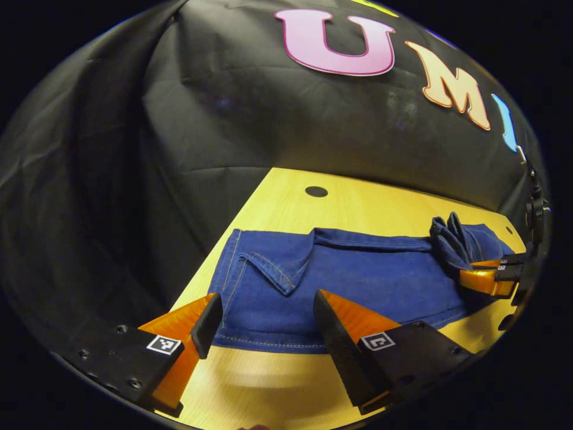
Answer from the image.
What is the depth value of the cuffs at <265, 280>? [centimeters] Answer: 21.9 cm from the camera.
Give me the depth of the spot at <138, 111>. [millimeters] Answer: 361 mm.
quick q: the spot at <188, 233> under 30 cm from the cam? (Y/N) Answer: N.
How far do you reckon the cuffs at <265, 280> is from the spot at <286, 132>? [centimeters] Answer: roughly 42.1 cm
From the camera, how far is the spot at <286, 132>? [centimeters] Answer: It's roughly 46.6 cm from the lens.
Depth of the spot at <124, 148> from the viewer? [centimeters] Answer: Looks like 35.0 cm.
